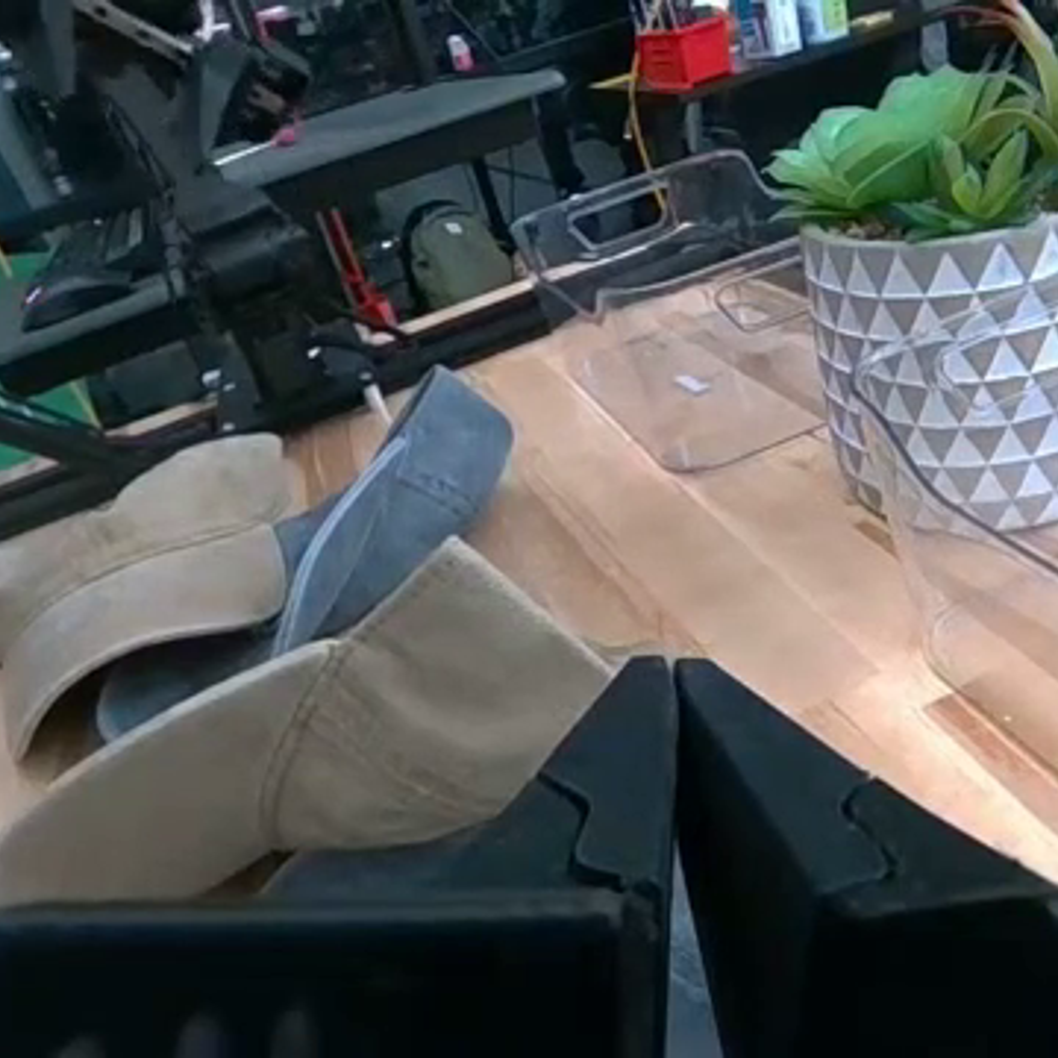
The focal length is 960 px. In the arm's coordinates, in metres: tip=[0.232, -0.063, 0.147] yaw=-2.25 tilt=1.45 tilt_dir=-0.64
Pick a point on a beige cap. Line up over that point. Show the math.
Beige cap: at (371, 745)
Spot straight below the gripper: below the picture
Error right in the picture ≈ -0.093 m
Error up in the picture ≈ 0.107 m
Picture right, in the arm's axes = (cos(yaw), sin(yaw)) = (cos(-2.25), sin(-2.25)) = (-0.628, -0.778)
Picture up, in the arm's axes = (-sin(yaw), cos(yaw)) = (0.778, -0.628)
Move = error right × picture right + error up × picture up = -0.093 × (-0.628, -0.778) + 0.107 × (0.778, -0.628) = (0.142, 0.005) m
Goal = tip + move = (0.232, -0.063) + (0.142, 0.005) = (0.374, -0.058) m
Distance to move = √(0.142² + 0.005²) = 0.142 m
Lined up before the move (within 0.02 m)? 0.142 ≥ 0.02, so no
